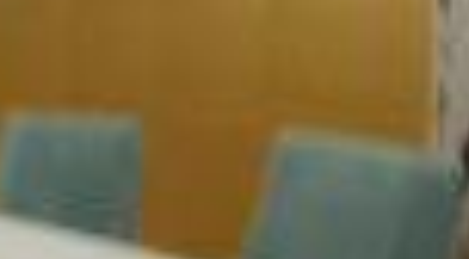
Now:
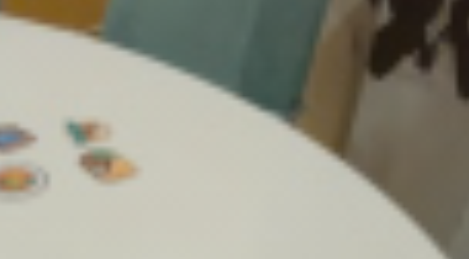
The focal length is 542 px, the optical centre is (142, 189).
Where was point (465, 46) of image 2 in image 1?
out of view
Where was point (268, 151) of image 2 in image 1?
out of view
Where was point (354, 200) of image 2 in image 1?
out of view
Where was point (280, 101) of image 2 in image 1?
out of view
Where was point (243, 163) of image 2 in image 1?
out of view
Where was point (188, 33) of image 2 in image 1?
out of view
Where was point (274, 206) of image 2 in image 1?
out of view
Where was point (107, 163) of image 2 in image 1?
out of view
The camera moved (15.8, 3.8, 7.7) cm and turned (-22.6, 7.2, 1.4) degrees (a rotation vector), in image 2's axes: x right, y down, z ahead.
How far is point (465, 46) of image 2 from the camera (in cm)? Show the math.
Match in image 1: out of view, so can't triangulate
Depth ≈ 102.5 cm
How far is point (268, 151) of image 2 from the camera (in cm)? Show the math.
Match in image 1: out of view, so can't triangulate
Depth ≈ 53.1 cm
